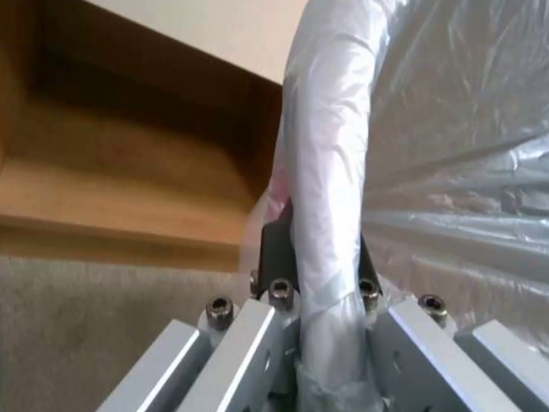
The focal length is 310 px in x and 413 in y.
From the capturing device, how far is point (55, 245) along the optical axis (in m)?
0.382

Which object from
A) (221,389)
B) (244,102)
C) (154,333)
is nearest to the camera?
(221,389)

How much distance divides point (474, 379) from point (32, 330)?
430 millimetres

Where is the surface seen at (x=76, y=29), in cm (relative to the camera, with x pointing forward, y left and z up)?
(51.9, 33.6, 22.4)

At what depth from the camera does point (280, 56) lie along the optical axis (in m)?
0.314

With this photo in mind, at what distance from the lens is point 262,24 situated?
0.290m

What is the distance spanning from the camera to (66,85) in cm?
49.1

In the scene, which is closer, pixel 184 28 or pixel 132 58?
pixel 184 28

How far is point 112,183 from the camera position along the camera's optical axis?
42.6 cm

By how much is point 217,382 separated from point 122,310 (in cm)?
39.4

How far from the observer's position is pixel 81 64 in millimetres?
540

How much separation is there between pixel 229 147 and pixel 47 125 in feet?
0.970

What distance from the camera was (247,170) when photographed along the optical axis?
602 millimetres

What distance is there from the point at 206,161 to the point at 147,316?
0.745 feet

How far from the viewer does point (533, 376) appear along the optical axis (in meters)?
0.069

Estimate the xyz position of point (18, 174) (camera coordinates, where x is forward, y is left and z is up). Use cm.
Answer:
(36.5, 30.5, 2.8)

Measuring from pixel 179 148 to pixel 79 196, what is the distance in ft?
0.604

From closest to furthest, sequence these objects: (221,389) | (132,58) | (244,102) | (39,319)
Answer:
(221,389) < (39,319) < (132,58) < (244,102)

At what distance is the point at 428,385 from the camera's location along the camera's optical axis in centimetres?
7.3

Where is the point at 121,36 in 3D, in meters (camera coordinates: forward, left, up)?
(0.548, 0.273, 0.226)

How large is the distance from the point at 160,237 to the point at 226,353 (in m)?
0.373

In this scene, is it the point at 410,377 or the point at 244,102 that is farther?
the point at 244,102

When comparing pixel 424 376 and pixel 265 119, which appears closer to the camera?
pixel 424 376
